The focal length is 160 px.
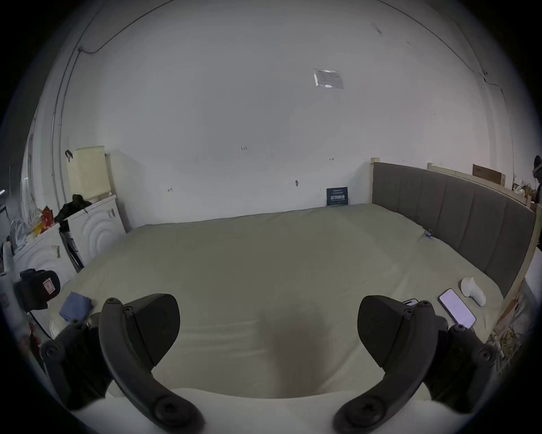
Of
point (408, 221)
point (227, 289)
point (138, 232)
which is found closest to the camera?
point (227, 289)

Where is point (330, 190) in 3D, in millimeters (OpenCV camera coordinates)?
(441, -205, 1138)

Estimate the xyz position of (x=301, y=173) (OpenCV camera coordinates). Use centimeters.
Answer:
(21.6, -30.9, 109.5)

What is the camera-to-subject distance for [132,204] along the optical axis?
1.127 m

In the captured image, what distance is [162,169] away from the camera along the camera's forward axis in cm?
104.3

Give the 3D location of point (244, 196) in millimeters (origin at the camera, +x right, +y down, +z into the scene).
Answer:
(-191, -152, 1139)

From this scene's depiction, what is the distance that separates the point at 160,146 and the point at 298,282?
131.4 cm

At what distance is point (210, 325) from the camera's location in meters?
0.332

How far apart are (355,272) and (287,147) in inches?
34.91

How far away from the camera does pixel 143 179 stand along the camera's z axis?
105.8 centimetres

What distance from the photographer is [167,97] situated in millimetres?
836

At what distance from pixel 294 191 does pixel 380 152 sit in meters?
0.806

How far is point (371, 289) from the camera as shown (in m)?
0.378

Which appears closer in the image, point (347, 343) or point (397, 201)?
point (347, 343)

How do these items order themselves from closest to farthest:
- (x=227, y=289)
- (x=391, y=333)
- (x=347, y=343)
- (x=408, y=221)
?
(x=391, y=333) → (x=347, y=343) → (x=227, y=289) → (x=408, y=221)

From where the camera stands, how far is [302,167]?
3.549ft

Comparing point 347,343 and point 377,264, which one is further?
point 377,264

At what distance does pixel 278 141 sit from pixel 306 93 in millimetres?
421

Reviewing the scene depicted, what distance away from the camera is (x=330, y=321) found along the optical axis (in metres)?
0.320

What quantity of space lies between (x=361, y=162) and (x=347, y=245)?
0.805 meters

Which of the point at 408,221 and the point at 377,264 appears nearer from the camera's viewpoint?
the point at 377,264

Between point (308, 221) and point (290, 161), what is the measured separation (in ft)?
1.493

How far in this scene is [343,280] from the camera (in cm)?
43.7
